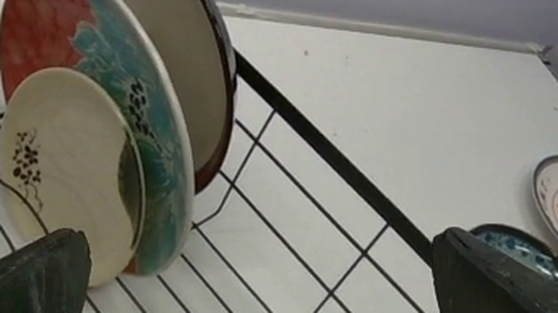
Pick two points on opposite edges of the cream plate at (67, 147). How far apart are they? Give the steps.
Actual size ≈ 14.8 cm
Edges: (43, 69), (101, 282)
Size in pixels = √((101 − 43)² + (282 − 69)²) = 221 px
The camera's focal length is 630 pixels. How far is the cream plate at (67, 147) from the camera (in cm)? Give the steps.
Depth = focal length × actual size / size in pixels = 630 × 14.8 / 221 = 42.2 cm
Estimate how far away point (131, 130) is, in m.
0.393
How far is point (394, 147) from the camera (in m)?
0.700
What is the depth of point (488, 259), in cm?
11.7
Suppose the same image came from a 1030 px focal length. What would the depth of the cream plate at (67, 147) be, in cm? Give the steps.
Depth = focal length × actual size / size in pixels = 1030 × 14.8 / 221 = 69.0 cm
